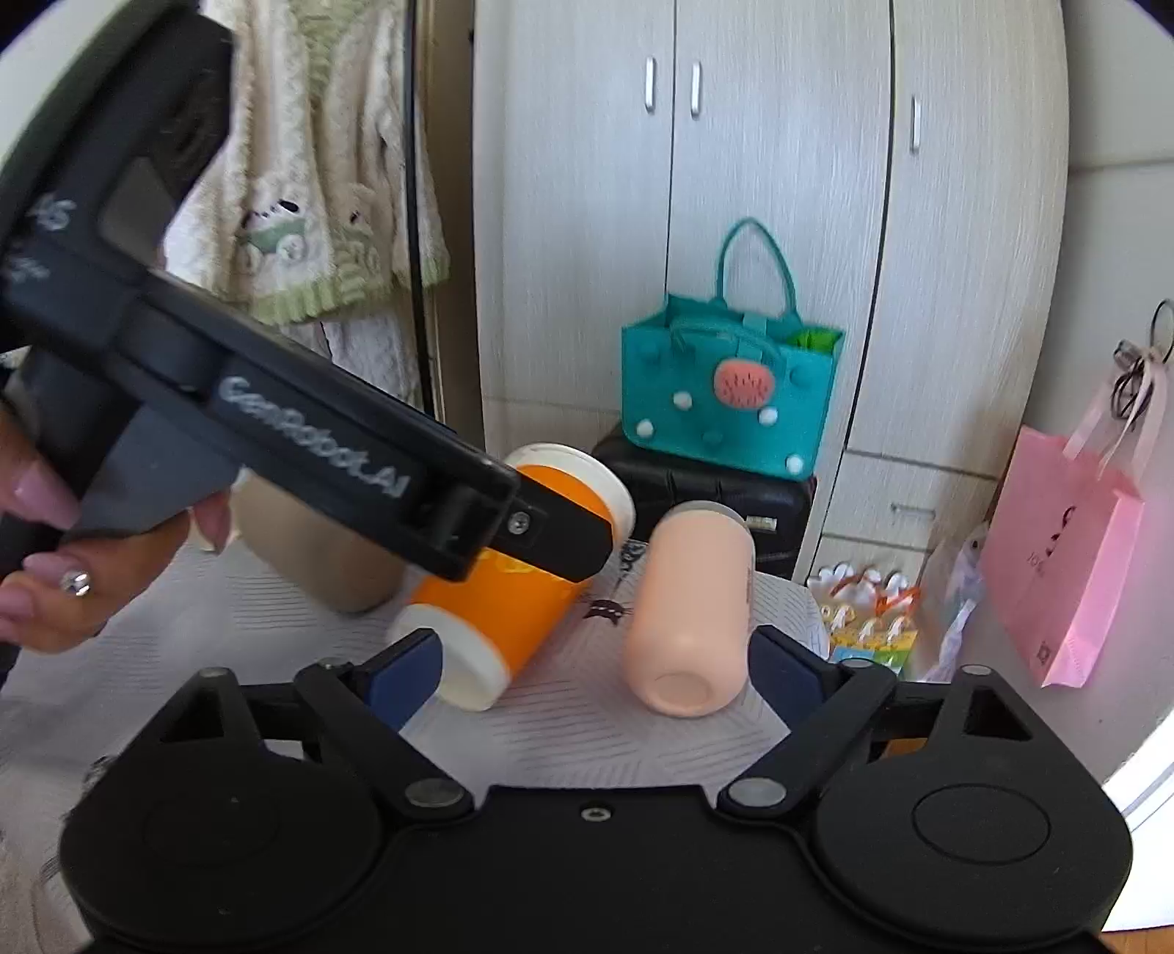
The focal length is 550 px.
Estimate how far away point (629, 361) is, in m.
0.74
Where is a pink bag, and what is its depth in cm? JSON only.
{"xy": [1049, 588], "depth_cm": 51.4}
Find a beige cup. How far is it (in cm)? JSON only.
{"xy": [687, 643], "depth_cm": 22.8}
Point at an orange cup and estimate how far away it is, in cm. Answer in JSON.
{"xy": [491, 621], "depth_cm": 23.1}
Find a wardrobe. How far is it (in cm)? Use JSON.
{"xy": [894, 140], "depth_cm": 60.4}
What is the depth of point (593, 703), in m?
0.26
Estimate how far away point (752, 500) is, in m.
0.77
